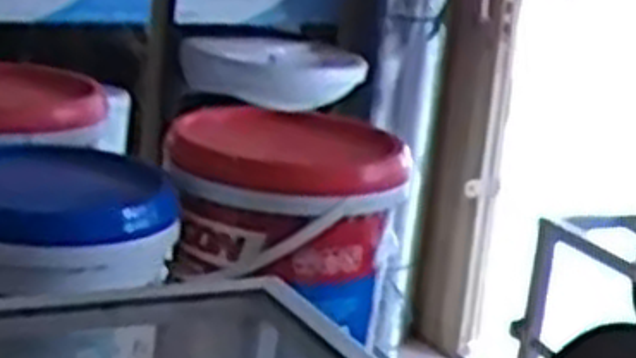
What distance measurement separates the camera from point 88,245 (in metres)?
1.340

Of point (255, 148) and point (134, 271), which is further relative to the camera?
point (255, 148)

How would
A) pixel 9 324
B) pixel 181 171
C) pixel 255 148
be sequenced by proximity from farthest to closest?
pixel 255 148 → pixel 181 171 → pixel 9 324

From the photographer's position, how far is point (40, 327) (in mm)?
993

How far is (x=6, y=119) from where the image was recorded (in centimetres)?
168.6

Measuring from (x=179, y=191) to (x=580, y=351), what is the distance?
0.853 m

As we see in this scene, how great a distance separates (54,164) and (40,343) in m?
0.272

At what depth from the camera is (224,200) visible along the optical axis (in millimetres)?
1490

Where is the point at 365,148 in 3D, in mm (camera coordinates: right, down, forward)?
(74, -48, 1892)

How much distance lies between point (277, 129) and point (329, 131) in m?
0.143

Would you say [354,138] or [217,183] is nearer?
[217,183]

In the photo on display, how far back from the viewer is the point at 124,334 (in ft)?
4.552

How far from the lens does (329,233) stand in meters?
1.493

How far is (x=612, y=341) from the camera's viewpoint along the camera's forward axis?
2.038 metres

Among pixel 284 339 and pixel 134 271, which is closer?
pixel 284 339

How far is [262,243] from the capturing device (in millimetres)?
1489

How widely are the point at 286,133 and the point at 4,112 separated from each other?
1.366 ft

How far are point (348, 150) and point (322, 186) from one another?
35.8 centimetres

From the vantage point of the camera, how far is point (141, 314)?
40.89 inches

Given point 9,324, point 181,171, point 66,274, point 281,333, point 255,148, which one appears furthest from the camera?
point 255,148

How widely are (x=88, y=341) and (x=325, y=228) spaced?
12.94 inches

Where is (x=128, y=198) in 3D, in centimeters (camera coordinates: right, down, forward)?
(-22.8, 2.4, 141.0)

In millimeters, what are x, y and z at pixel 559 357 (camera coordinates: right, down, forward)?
(406, 300, 2030)
